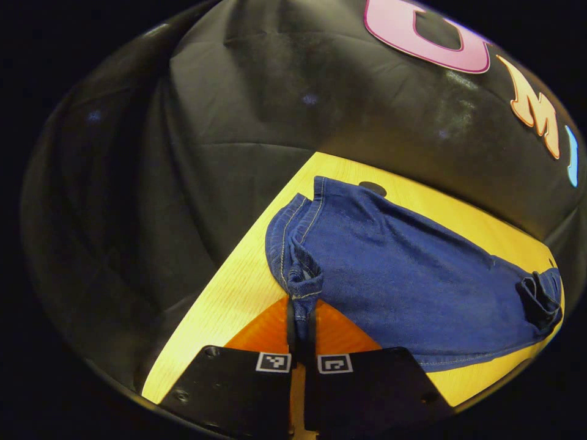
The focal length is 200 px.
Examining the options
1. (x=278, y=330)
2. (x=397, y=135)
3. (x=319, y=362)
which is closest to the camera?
(x=319, y=362)

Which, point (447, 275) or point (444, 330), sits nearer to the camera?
point (444, 330)

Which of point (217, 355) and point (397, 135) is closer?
point (217, 355)

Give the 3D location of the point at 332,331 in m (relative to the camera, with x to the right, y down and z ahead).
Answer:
(0.020, 0.068, 0.088)

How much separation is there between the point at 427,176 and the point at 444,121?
15.7 cm

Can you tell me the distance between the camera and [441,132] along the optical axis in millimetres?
275

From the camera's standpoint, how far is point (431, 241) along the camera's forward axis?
0.659ft

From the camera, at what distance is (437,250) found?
7.40 inches

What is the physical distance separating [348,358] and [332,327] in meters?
0.035

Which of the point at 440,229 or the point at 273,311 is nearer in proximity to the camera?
the point at 273,311

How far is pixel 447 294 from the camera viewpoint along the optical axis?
144mm

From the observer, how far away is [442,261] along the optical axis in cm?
17.4

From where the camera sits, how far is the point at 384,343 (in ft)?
0.357

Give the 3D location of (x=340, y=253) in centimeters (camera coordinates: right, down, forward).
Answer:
(4.5, 3.7, 18.1)

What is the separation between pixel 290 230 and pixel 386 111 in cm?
32.4

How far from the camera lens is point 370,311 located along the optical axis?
0.133 meters

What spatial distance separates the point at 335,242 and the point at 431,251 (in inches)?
4.75

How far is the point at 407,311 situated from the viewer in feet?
0.434

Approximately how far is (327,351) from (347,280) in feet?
0.304

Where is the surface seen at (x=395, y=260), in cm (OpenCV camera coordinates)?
(10.5, 4.8, 17.9)

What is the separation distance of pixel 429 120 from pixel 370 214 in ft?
0.938

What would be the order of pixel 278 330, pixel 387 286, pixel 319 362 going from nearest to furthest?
1. pixel 319 362
2. pixel 278 330
3. pixel 387 286

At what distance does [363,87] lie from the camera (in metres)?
0.270
